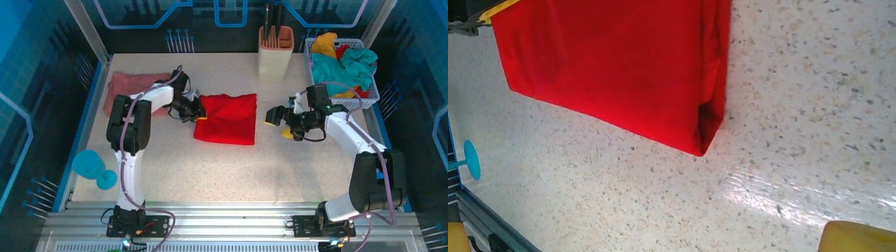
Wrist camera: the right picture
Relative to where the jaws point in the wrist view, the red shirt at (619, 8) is 1.2 inches up.
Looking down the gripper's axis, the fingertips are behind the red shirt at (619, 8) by 6.8 inches.
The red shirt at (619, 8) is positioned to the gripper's left.
